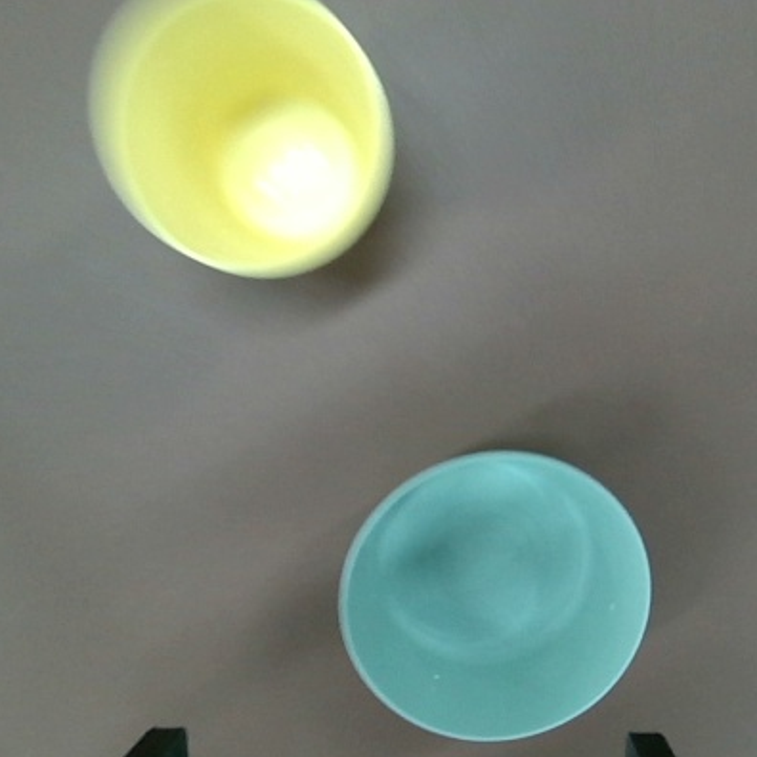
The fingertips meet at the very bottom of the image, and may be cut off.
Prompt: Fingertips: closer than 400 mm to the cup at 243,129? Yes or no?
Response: Yes

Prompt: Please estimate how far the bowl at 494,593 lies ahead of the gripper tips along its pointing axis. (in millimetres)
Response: Approximately 158 mm

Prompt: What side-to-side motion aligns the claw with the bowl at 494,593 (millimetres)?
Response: Right by 26 mm

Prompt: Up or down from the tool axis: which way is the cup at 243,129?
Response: Up

